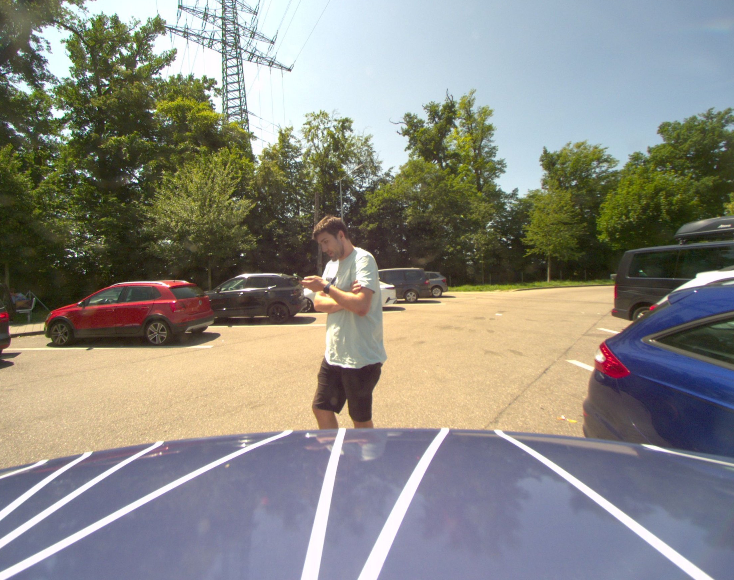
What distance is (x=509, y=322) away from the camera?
965 cm

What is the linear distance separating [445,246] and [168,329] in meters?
23.5

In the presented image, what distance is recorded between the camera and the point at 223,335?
839 cm

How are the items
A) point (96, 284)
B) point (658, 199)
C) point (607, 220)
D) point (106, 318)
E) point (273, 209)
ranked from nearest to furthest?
1. point (106, 318)
2. point (96, 284)
3. point (273, 209)
4. point (658, 199)
5. point (607, 220)

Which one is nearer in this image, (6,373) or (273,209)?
(6,373)

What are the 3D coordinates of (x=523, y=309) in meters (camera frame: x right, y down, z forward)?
(6.32, 0.74, 12.99)

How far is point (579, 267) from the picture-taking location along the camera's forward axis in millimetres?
38316

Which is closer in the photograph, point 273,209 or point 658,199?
point 273,209

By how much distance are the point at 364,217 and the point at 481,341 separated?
834 inches

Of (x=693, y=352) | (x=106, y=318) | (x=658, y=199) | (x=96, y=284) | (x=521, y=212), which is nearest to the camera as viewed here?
(x=693, y=352)

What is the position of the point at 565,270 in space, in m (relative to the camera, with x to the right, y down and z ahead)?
(23.14, -2.41, 37.87)

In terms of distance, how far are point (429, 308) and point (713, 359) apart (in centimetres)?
1195

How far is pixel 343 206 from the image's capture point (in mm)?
29948

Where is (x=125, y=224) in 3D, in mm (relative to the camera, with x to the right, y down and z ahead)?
(-16610, -4487, 19396)

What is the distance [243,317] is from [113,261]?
50.4 ft

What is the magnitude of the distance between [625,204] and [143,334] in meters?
34.0

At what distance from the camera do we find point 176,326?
21.4 feet

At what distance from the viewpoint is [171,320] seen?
655 cm

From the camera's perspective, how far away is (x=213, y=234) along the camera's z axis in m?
15.5

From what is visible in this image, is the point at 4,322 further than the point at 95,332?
No

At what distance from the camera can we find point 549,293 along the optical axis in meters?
20.1

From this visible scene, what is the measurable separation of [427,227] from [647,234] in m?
17.1

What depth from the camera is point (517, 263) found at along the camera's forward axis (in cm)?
3610
